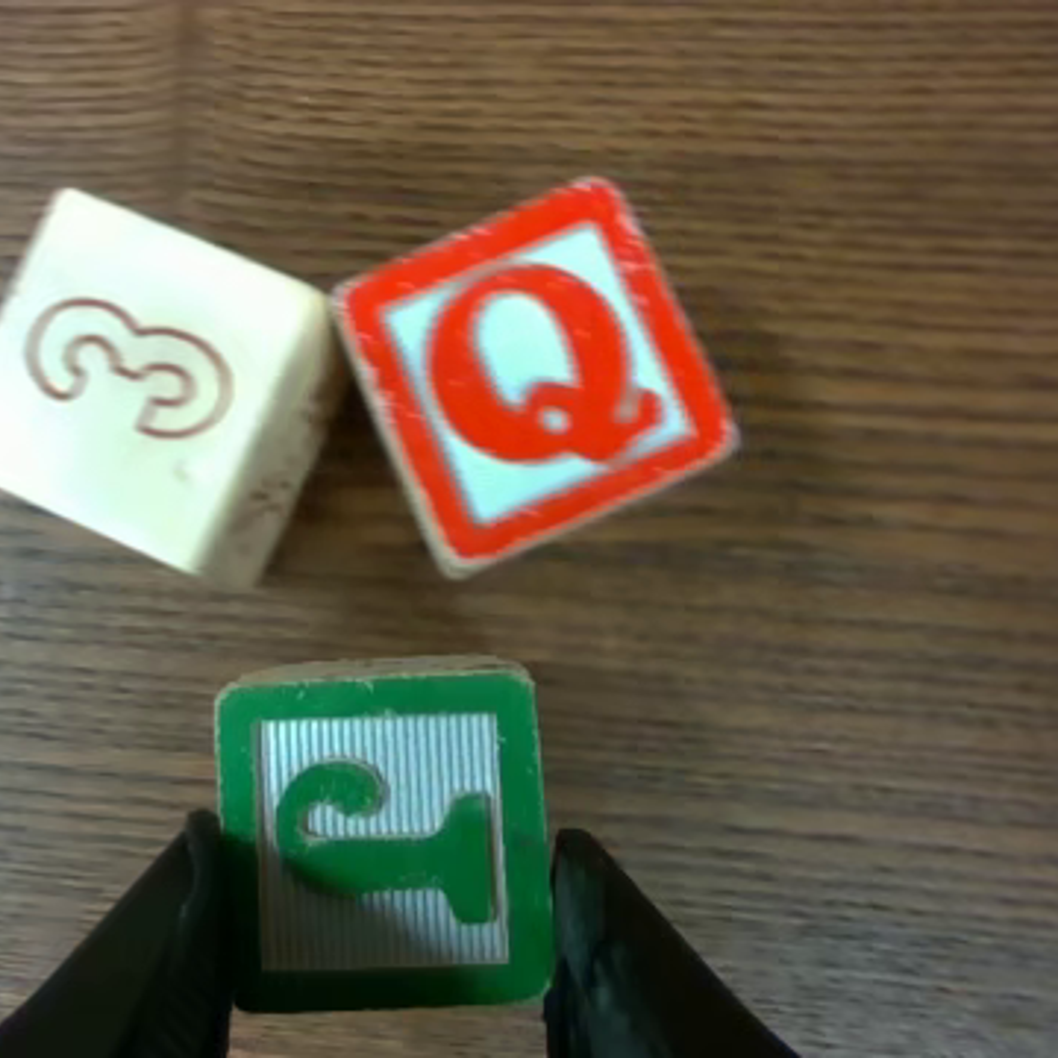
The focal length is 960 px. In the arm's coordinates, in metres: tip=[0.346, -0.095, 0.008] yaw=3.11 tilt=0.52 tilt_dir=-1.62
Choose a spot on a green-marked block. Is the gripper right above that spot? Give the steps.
Green-marked block: at (380, 750)
Going straight down, the gripper lands at: (391, 877)
Error right in the image ≈ 0.000 m
Error up in the image ≈ 0.014 m
Image right, in the arm's axes = (cos(yaw), sin(yaw)) = (cos(3.11), sin(3.11)) = (-1.000, 0.032)
Image up, in the arm's axes = (-sin(yaw), cos(yaw)) = (-0.032, -1.000)
Move = error right × image right + error up × image up = 0.000 × (-1.000, 0.032) + 0.014 × (-0.032, -1.000) = (0.000, -0.014) m
New position = tip + move = (0.346, -0.095) + (0.000, -0.014) = (0.346, -0.109) m
Distance to move = √(0.000² + (-0.014)²) = 0.014 m
Lined up (within 0.02 m)? 0.014 < 0.02, so yes
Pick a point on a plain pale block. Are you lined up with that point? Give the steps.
Plain pale block: at (151, 392)
Going straight down, the gripper lands at: (391, 877)
Error right in the image ≈ -0.023 m
Error up in the image ≈ 0.047 m
Image right, in the arm's axes = (cos(yaw), sin(yaw)) = (cos(3.11), sin(3.11)) = (-1.000, 0.032)
Image up, in the arm's axes = (-sin(yaw), cos(yaw)) = (-0.032, -1.000)
Move = error right × image right + error up × image up = -0.023 × (-1.000, 0.032) + 0.047 × (-0.032, -1.000) = (0.021, -0.048) m
New position = tip + move = (0.346, -0.095) + (0.021, -0.048) = (0.367, -0.143) m
Distance to move = √(0.021² + (-0.048)²) = 0.052 m
Lined up (within 0.02 m)? 0.052 ≥ 0.02, so no
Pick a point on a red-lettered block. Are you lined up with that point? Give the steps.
Red-lettered block: at (551, 409)
Going straight down, the gripper lands at: (391, 877)
Error right in the image ≈ 0.015 m
Error up in the image ≈ 0.045 m
Image right, in the arm's axes = (cos(yaw), sin(yaw)) = (cos(3.11), sin(3.11)) = (-1.000, 0.032)
Image up, in the arm's axes = (-sin(yaw), cos(yaw)) = (-0.032, -1.000)
Move = error right × image right + error up × image up = 0.015 × (-1.000, 0.032) + 0.045 × (-0.032, -1.000) = (-0.016, -0.045) m
New position = tip + move = (0.346, -0.095) + (-0.016, -0.045) = (0.330, -0.140) m
Distance to move = √((-0.016)² + (-0.045)²) = 0.048 m
Lined up (within 0.02 m)? 0.048 ≥ 0.02, so no
